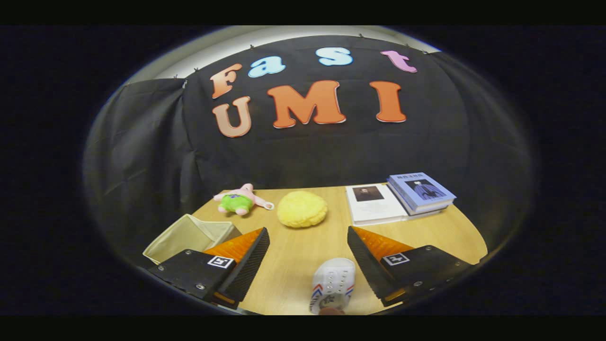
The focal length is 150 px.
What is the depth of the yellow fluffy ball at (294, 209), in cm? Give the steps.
True size ≈ 15.1 cm
Edges: (277, 209), (327, 209)
Size in pixels = 327 - 277 = 50 px
Depth = focal length × true size / size in pixels = 150 × 15.1 / 50 = 45.3 cm
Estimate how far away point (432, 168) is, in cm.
68.3
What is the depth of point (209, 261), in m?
0.069
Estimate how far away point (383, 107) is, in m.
0.604
